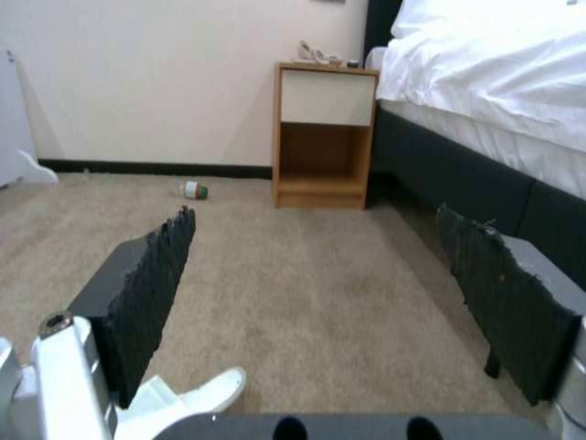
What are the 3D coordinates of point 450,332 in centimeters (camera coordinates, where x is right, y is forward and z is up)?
(39.6, 74.6, -21.2)

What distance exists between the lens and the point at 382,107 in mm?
1197

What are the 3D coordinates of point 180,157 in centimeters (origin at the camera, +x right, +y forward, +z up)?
(-55.8, 146.9, 23.5)

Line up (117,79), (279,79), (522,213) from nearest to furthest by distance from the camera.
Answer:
(522,213) → (279,79) → (117,79)

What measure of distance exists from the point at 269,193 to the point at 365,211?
44.2cm

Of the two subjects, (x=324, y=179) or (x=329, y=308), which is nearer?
(x=329, y=308)

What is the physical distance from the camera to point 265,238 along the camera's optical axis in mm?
1066

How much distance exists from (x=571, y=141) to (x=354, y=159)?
36.31 inches

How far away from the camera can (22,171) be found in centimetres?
129.6

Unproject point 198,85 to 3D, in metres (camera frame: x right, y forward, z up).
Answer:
(-0.447, 1.385, 0.472)

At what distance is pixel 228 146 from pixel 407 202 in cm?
88.9

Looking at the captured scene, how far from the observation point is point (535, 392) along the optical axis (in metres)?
0.079

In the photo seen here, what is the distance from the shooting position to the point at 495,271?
0.302ft

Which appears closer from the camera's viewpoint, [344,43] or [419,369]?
[419,369]

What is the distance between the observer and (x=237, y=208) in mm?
1242

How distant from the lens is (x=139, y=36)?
4.256ft

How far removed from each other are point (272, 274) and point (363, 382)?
37.4cm

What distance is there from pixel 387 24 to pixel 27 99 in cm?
162.0

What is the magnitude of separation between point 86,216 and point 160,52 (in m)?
0.623

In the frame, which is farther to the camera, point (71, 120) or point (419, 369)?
point (71, 120)

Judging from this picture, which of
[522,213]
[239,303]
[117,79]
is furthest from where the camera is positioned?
[117,79]

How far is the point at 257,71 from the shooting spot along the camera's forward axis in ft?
4.580

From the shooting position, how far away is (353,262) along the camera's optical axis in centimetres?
97.4
